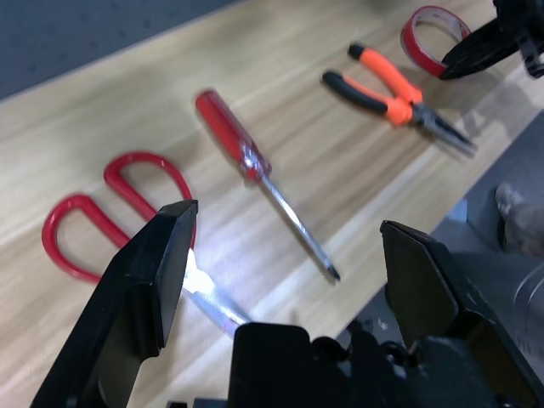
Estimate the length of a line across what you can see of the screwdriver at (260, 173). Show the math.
Real size ~ 18.1 cm
Edges: (200, 93), (339, 278)
Apparent size = sqrt((339 - 200)**2 + (278 - 93)**2) = 231 px
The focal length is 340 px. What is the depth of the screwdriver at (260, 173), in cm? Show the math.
Depth = focal length * real size / apparent size = 340 * 18.1 / 231 = 26.6 cm
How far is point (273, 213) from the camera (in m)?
0.262
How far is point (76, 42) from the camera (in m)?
0.244
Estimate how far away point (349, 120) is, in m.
0.308
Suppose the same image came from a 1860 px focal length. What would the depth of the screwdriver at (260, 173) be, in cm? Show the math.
Depth = focal length * real size / apparent size = 1860 * 18.1 / 231 = 145.7 cm
